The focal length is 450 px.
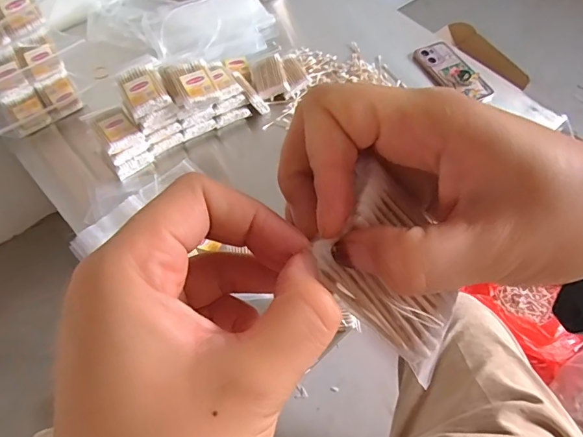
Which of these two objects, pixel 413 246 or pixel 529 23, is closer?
pixel 413 246

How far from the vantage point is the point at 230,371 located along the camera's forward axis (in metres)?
0.120

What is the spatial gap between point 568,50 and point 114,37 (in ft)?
4.675

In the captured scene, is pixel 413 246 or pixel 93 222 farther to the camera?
pixel 93 222

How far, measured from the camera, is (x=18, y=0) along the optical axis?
0.592 metres

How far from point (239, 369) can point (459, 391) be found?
0.493 m

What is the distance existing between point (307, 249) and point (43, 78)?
2.258 ft

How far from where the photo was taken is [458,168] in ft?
0.478

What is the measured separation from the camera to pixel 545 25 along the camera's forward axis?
1726 millimetres

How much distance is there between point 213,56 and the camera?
811mm

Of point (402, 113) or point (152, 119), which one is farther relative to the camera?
point (152, 119)

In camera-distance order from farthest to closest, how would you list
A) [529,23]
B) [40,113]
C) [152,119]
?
[529,23]
[40,113]
[152,119]

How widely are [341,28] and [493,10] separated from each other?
109.1cm

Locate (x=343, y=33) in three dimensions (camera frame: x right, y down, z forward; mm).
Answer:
(116, -416, 999)

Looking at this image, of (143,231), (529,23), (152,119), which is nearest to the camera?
(143,231)

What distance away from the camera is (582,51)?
147.4 centimetres

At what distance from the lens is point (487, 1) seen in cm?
176.6

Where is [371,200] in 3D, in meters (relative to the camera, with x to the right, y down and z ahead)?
(0.030, -0.007, 0.166)

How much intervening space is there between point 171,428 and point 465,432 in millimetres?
452

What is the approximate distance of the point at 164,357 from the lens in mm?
121

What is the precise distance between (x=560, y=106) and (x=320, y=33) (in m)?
0.906

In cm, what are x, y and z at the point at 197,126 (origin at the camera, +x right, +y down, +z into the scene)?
(-15.1, -14.8, 71.2)

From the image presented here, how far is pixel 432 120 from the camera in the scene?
0.143 meters
